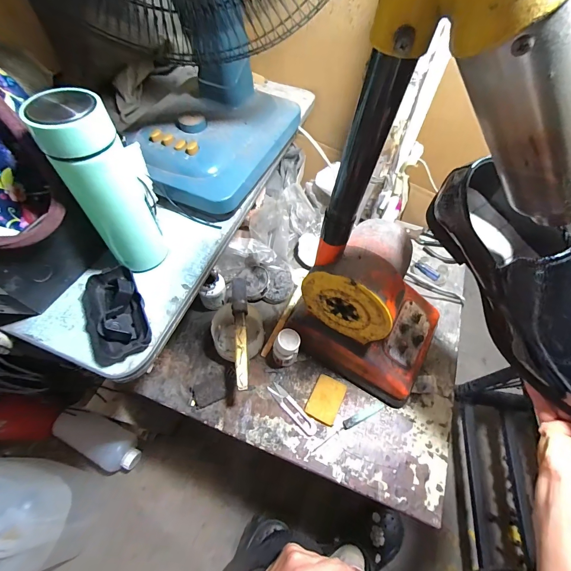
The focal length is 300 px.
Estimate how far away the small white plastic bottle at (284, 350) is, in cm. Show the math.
Edges: (286, 328), (286, 366)
Actual size across the view ≈ 6.5 cm
Size in pixels = 366 − 328 = 38 px
Distance = focal length × actual size / size in pixels = 300 × 6.5 / 38 = 51.3 cm
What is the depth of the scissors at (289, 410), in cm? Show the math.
Edges: (271, 385), (314, 434)
Actual size across the view ≈ 10.8 cm
Size in pixels = √((314 − 271)² + (434 − 385)²) = 65 px
Distance = focal length × actual size / size in pixels = 300 × 10.8 / 65 = 49.8 cm
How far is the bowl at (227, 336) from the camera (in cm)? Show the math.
Edges: (230, 303), (230, 362)
Actual size across the view ≈ 10.3 cm
Size in pixels = 362 − 303 = 59 px
Distance = focal length × actual size / size in pixels = 300 × 10.3 / 59 = 52.4 cm
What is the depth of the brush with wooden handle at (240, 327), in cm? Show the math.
Edges: (238, 277), (241, 390)
Actual size across the view ≈ 18.3 cm
Size in pixels = √((241 − 238)² + (390 − 277)²) = 113 px
Distance = focal length × actual size / size in pixels = 300 × 18.3 / 113 = 48.6 cm
